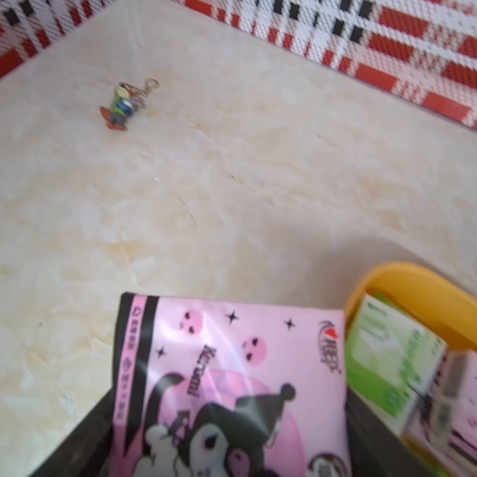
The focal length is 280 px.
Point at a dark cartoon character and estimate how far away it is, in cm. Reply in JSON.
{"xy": [218, 450], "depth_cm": 6.9}
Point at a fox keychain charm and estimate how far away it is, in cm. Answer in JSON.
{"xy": [128, 95], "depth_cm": 41.7}
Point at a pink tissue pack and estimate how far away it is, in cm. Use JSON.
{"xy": [229, 374], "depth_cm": 7.4}
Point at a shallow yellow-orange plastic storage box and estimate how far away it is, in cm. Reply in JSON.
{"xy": [465, 323], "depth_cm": 25.0}
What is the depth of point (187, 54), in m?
0.490
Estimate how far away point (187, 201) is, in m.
0.360
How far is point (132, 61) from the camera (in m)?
0.479
